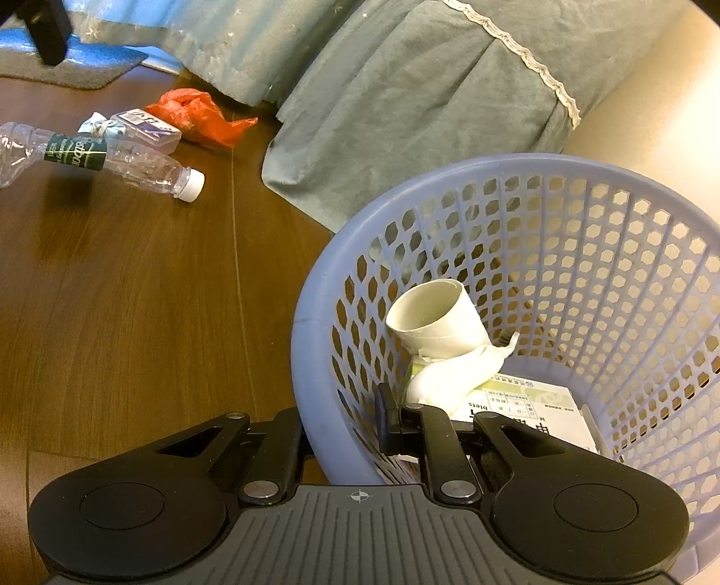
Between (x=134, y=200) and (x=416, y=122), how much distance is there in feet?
1.151

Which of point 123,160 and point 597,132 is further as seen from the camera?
point 597,132

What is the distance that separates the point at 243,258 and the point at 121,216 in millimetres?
132

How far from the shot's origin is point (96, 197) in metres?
0.237

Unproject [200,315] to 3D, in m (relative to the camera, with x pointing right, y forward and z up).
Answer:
(-0.115, 0.241, -0.005)

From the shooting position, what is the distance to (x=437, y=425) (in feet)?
0.267

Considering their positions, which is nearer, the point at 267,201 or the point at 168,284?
the point at 168,284

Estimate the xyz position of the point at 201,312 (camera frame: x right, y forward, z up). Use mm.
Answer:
(-115, 244, -3)

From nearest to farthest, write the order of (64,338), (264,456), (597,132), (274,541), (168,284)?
1. (274,541)
2. (264,456)
3. (64,338)
4. (168,284)
5. (597,132)

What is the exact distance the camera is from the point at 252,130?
0.563 meters

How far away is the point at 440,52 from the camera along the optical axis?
325 mm

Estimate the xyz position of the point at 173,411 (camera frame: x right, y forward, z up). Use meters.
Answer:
(-0.109, 0.180, -0.065)

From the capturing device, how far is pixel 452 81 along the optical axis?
0.345 meters

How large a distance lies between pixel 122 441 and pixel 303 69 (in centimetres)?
71.4

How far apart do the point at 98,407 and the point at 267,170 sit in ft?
1.322

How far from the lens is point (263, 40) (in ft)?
1.534

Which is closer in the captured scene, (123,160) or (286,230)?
(123,160)

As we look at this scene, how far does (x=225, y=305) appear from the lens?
0.264 m

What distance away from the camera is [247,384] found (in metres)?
0.230

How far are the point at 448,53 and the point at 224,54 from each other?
1.523ft

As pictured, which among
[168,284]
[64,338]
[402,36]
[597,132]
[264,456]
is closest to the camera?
[264,456]

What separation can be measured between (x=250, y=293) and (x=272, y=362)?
72 mm

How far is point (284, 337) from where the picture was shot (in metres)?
0.284
